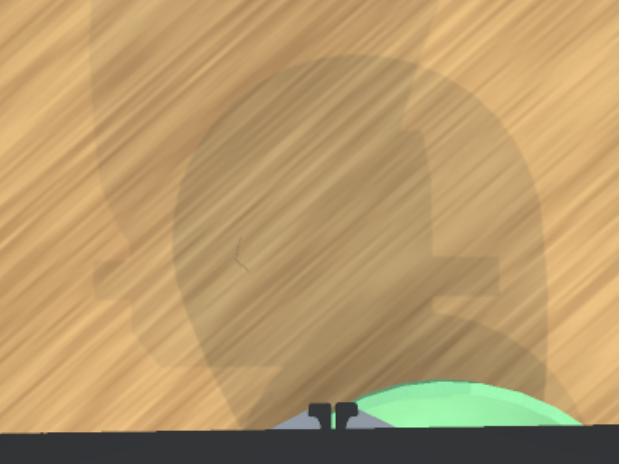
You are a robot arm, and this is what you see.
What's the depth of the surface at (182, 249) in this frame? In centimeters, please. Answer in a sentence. From the lens, the surface at (182, 249) is about 18.2 cm away.
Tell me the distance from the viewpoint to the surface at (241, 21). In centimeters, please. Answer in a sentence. The estimated depth of the surface at (241, 21) from the camera is 17.7 cm.
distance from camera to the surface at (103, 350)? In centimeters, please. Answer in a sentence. The surface at (103, 350) lies at roughly 18.6 cm from the camera.
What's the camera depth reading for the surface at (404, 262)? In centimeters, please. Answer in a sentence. Seen from the camera, the surface at (404, 262) lies at a depth of 17.9 cm.
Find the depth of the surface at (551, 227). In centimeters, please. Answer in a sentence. From the look of it, the surface at (551, 227) is 17.7 cm from the camera.
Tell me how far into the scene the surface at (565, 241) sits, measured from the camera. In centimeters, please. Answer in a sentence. The estimated depth of the surface at (565, 241) from the camera is 17.7 cm.
